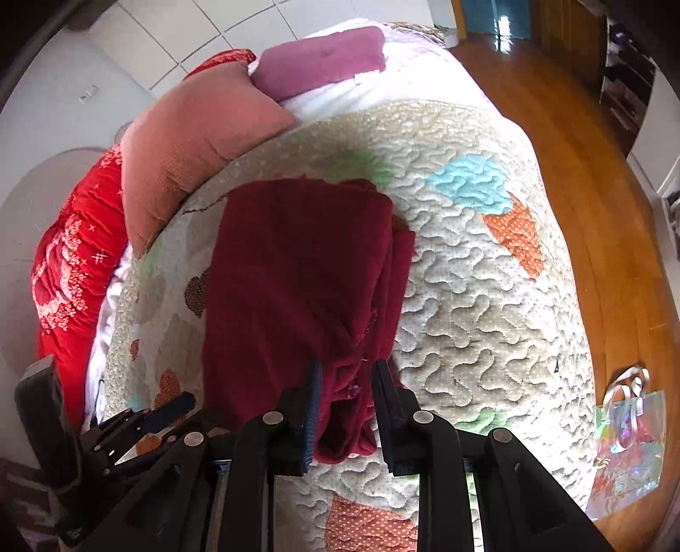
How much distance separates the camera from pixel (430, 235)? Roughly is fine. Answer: about 25 centimeters
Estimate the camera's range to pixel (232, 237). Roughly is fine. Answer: about 23 centimeters
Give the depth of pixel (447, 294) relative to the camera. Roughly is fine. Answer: about 22 centimeters
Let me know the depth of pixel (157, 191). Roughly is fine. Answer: about 36 centimeters
